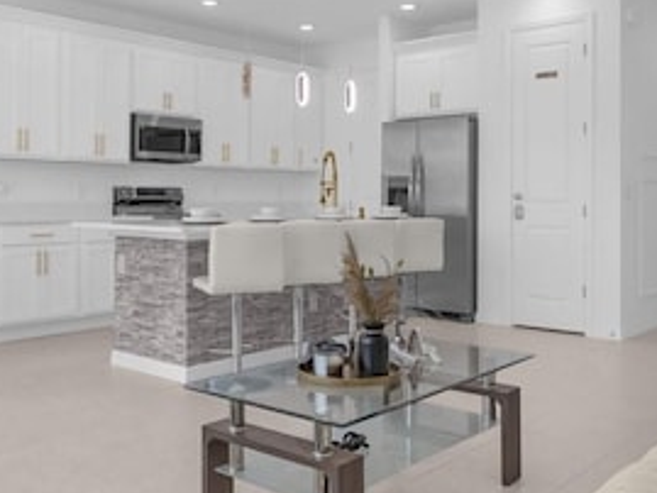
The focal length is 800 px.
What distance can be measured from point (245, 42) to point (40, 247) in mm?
3320

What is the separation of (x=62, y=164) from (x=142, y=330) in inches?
89.7

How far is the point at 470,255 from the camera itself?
268 inches

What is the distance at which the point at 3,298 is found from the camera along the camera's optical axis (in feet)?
18.7

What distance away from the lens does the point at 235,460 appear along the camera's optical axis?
2696 mm

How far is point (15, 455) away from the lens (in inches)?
130

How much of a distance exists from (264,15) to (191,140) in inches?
52.5

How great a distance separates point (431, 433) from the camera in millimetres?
3045

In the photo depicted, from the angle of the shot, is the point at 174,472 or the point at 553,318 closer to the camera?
the point at 174,472

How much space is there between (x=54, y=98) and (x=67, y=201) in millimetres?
924

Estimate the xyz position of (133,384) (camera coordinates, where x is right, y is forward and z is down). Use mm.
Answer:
(-1112, 4578, 776)

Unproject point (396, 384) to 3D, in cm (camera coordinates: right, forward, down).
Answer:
(22, 272, 45)

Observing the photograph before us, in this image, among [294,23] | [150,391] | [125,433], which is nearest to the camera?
[125,433]

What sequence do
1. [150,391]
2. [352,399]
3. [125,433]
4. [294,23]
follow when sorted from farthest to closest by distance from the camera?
[294,23] > [150,391] > [125,433] > [352,399]

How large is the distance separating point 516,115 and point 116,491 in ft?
15.5

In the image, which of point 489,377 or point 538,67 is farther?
point 538,67

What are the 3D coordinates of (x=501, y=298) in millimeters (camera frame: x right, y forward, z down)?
(1422, 6737, 421)

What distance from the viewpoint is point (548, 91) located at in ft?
20.9

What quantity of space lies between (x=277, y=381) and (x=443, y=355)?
789 millimetres

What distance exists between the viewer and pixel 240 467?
104 inches

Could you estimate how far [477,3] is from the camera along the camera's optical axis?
685cm

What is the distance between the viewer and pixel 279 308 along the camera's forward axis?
206 inches

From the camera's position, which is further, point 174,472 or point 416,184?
point 416,184
